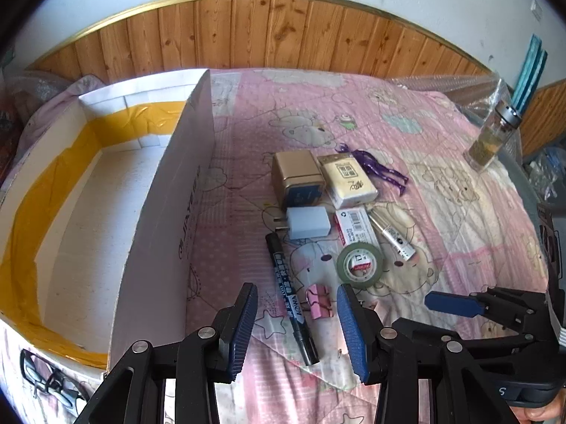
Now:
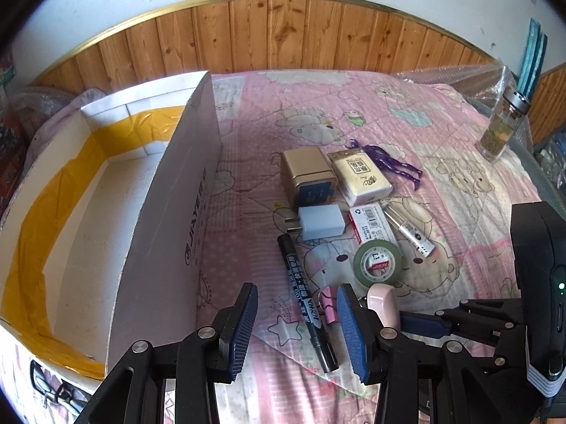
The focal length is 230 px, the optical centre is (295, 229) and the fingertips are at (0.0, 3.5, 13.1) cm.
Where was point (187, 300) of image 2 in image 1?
[178, 293]
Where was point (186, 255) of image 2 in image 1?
[179, 249]
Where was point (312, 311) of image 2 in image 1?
[295, 307]
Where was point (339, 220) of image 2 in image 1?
[325, 221]
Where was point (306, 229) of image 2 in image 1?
[293, 229]
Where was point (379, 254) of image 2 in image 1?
[362, 256]
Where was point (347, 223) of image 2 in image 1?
[333, 225]
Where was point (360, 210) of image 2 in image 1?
[345, 213]
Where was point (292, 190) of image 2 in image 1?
[282, 191]
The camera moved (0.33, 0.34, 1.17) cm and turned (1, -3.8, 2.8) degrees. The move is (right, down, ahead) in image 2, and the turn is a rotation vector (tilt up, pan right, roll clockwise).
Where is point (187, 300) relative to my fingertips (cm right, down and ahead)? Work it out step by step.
Match in image 1: (178, 293)
Lens distortion: too large to triangulate
Depth by eye: about 16.7 cm
Right of the camera: about -8.8 cm
Down from the camera: about 5.9 cm
Offset = (right, down, depth) - fingertips = (-8.8, 5.9, 16.7) - (0.0, 3.5, 13.1) = (-8.8, 2.4, 3.6) cm
If I closed now, would that point be between the fingertips? no
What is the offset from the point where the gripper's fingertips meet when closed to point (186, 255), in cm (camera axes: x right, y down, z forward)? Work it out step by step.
Match in image 1: (179, 249)
Lens distortion: too large to triangulate
Depth by eye: about 17.0 cm
Right of the camera: about -8.8 cm
Down from the camera: about 2.1 cm
Offset = (right, down, depth) - fingertips = (-8.8, 2.1, 17.0) - (0.0, 3.5, 13.1) = (-8.8, -1.4, 3.9) cm
If I closed now, would that point be between the fingertips? no
